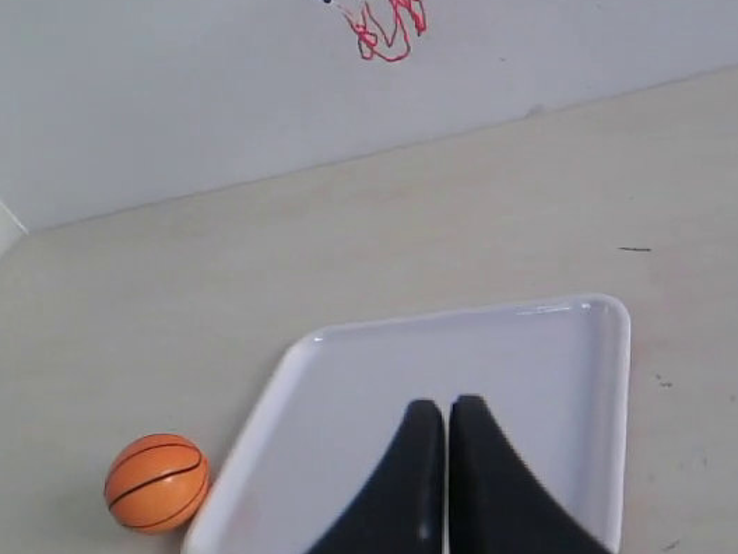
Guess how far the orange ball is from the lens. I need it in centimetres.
41.1
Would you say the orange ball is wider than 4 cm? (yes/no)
yes
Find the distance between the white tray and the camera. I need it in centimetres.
36.5
